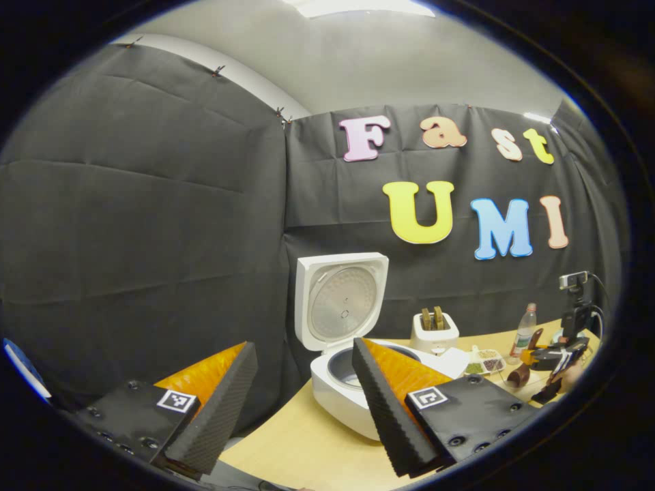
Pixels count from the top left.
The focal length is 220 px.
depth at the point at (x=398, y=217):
0.995 m.
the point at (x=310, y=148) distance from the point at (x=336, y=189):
0.389 m.
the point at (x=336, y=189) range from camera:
1.126 m.
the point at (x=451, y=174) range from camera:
0.918 m.
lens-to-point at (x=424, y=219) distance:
0.952 m.
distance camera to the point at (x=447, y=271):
0.891 m.
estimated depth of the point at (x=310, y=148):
1.222 m.
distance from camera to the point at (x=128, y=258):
0.447 m.
